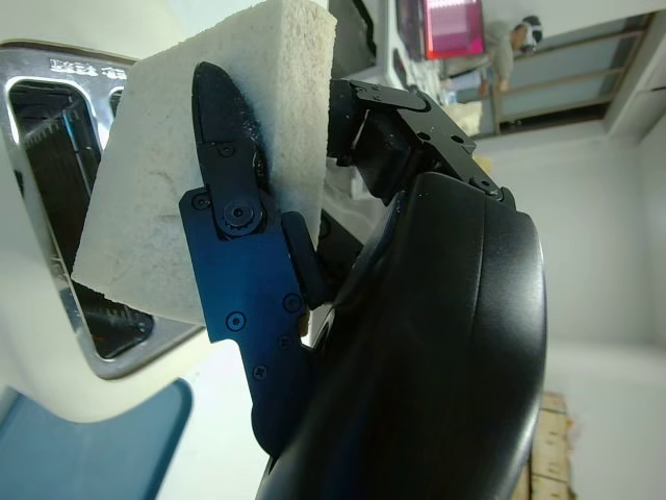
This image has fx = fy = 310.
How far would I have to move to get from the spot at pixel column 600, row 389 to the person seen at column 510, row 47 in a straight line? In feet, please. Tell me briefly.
About 9.9ft.
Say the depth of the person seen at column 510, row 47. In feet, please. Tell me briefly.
Approximately 8.6ft.
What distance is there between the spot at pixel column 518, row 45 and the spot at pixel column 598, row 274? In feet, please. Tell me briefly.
roughly 8.0ft
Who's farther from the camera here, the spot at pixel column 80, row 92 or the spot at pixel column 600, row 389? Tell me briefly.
The spot at pixel column 600, row 389 lies farther out.
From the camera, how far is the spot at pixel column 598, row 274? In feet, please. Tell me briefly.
That's 10.6ft.
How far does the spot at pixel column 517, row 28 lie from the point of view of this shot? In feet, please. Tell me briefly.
Around 8.4ft.
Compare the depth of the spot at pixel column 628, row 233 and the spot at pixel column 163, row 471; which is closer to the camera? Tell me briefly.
Should be the spot at pixel column 163, row 471.
